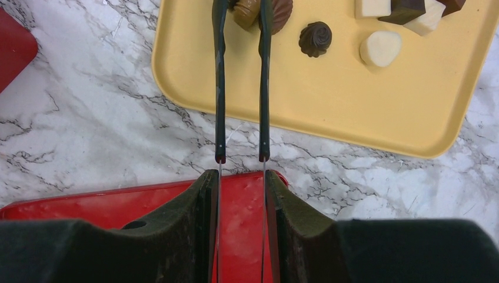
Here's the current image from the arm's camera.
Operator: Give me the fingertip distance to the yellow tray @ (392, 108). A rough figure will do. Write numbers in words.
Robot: One hundred ninety-one millimetres
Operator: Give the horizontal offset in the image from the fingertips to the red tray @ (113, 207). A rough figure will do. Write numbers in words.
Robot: One hundred eighteen millimetres to the left
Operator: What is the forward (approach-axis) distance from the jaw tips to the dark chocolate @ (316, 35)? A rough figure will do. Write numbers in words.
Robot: One hundred twenty-five millimetres
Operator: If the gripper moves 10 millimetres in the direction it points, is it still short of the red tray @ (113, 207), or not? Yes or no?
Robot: Yes
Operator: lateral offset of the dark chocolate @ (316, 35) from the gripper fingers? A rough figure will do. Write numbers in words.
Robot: Sixty millimetres to the right
